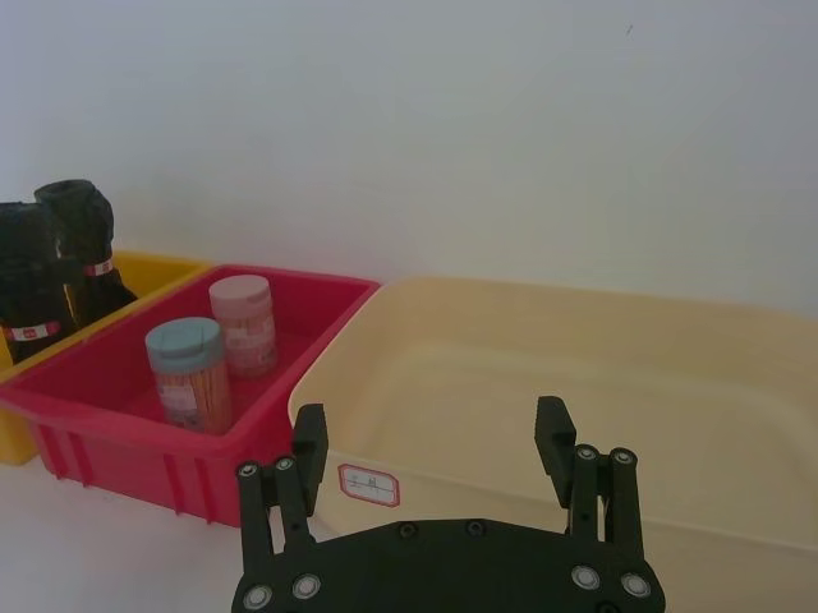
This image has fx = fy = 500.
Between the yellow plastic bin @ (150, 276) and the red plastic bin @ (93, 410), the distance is 26.7 cm.
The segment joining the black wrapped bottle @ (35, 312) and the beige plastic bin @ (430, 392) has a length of 30.6 cm.
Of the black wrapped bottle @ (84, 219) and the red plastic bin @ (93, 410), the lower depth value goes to the red plastic bin.
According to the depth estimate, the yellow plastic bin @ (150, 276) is 52.4 cm from the camera.
